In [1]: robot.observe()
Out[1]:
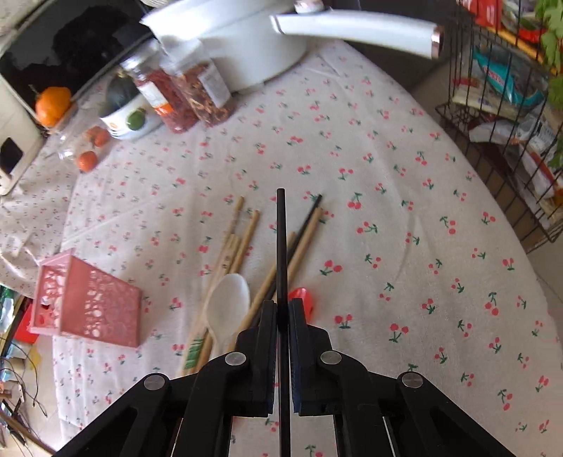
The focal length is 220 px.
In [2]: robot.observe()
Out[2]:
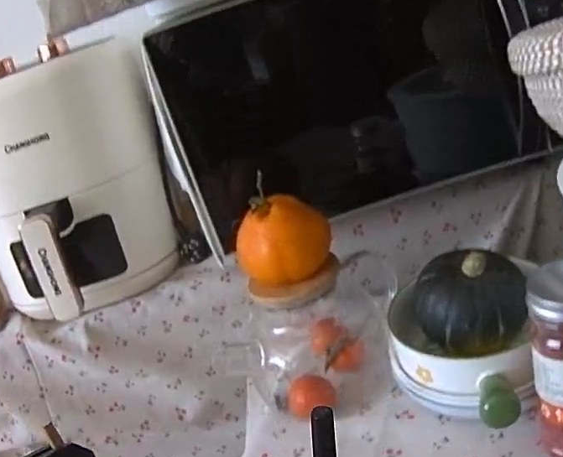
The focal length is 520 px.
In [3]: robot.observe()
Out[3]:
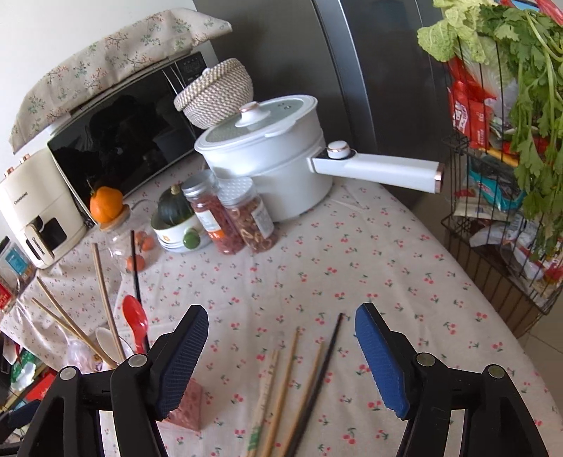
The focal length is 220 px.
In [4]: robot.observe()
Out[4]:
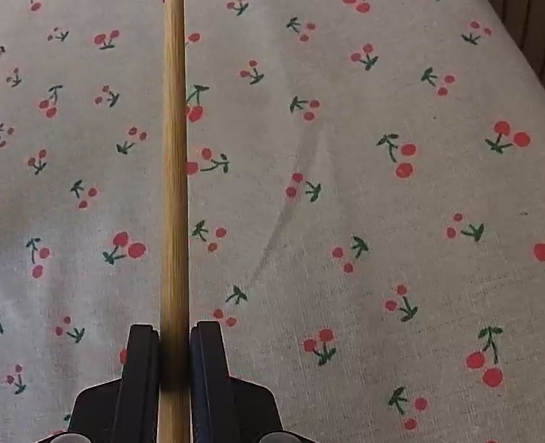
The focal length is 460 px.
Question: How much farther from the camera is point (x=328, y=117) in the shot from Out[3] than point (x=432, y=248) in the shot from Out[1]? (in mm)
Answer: 438 millimeters

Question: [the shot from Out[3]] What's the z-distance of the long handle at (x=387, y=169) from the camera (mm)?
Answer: About 333 millimeters

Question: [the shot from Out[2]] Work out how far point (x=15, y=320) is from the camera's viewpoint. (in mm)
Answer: About 710 millimeters

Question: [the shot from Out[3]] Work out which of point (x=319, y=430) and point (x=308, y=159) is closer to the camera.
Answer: Point (x=319, y=430)

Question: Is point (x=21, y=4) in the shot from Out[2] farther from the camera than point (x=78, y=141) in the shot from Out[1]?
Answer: Yes

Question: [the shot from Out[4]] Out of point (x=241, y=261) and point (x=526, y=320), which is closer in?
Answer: Point (x=526, y=320)

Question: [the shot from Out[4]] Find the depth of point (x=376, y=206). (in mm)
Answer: About 191 millimeters

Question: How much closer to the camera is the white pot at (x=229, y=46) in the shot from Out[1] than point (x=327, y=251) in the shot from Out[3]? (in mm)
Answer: 129 millimeters

